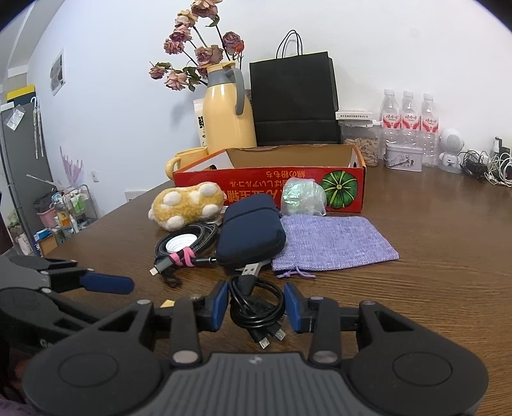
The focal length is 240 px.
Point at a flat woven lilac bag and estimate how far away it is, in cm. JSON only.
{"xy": [333, 245], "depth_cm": 25.8}
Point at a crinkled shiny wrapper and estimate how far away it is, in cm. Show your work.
Position in the image: (302, 197)
Edges: (281, 196), (326, 196)
Span in the image = 326 - 281 = 45 px
Real span: about 5.9 cm
Distance from the camera = focal length * real span / span in the image = 240 * 5.9 / 45 = 31.5 cm
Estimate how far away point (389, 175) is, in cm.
50.2
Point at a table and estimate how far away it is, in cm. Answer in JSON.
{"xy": [448, 272], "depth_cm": 19.3}
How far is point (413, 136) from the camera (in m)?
0.546
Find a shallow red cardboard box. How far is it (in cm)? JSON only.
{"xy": [272, 186], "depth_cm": 36.2}
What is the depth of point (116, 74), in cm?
92.8
